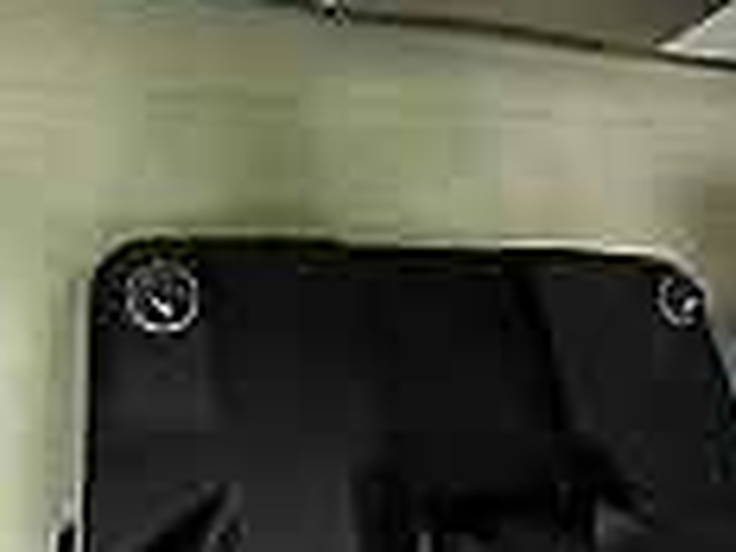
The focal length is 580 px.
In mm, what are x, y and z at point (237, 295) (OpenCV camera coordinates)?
(-107, 16, 465)

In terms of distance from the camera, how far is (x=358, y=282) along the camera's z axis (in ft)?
1.66

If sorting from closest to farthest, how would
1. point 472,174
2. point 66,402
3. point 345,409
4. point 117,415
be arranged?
1. point 117,415
2. point 345,409
3. point 66,402
4. point 472,174

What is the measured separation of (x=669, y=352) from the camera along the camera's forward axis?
0.63 m

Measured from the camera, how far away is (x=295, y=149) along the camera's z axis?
32.69 inches

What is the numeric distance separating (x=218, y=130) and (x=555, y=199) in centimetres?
58.3

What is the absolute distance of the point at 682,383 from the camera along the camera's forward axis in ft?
2.04

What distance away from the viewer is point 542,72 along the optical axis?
1078 millimetres

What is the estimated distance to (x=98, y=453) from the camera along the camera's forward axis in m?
0.39

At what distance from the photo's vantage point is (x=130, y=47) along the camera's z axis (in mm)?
758

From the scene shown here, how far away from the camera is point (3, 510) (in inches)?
23.35

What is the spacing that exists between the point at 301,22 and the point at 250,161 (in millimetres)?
254

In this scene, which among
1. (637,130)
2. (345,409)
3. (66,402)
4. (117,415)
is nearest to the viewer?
(117,415)

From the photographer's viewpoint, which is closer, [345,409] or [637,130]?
[345,409]

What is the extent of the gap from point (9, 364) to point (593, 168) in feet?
3.21

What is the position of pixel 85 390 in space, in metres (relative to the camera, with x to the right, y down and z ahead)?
(-0.205, 0.083, 0.403)

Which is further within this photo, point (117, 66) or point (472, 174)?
point (472, 174)

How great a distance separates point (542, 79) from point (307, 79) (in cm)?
46.2

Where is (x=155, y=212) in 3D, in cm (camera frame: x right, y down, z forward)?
(-27.5, -8.2, 72.6)

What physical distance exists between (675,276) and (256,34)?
0.64 metres

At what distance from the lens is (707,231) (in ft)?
3.85

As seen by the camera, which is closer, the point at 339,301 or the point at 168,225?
the point at 339,301

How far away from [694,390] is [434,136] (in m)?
0.52
